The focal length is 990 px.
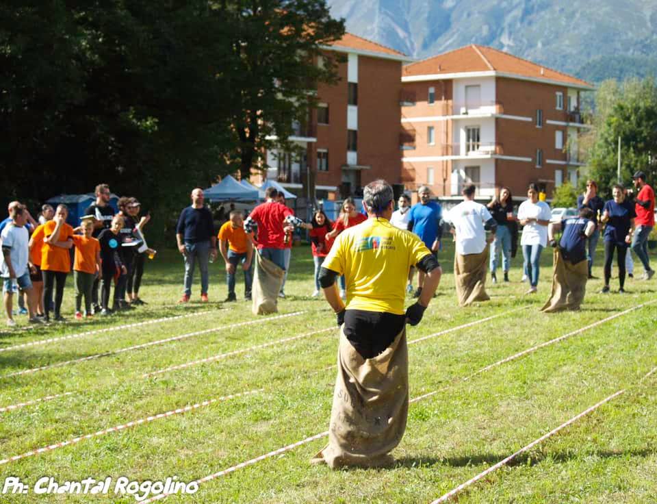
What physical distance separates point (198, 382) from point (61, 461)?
2.94 m

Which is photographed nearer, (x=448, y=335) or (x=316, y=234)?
(x=448, y=335)

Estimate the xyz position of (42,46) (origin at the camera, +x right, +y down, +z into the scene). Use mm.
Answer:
(-8348, -5995, 28781)

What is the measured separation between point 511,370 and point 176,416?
12.0 ft

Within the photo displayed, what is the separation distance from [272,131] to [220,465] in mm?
43199

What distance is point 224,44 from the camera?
3616 centimetres

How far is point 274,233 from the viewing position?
16.2 metres

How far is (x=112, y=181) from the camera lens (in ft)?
116

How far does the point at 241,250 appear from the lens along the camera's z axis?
60.6 ft

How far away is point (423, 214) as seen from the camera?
53.9 feet

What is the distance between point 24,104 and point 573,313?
892 inches

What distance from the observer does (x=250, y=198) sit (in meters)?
40.5

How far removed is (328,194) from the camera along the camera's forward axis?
229 ft

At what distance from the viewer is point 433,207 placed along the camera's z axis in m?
16.5

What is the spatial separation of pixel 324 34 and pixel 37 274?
3660cm

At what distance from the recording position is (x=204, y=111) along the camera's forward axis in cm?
3569

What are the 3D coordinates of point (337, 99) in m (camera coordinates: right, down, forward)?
(0.67, -11.09, 71.94)

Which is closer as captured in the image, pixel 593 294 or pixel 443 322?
pixel 443 322

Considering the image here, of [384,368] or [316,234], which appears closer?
[384,368]

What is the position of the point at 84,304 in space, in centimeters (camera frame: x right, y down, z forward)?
(-452, 97, 1831)

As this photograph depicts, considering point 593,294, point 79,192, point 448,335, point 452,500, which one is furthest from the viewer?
point 79,192

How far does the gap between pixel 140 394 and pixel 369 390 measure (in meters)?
3.43

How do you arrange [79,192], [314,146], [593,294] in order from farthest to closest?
[314,146], [79,192], [593,294]
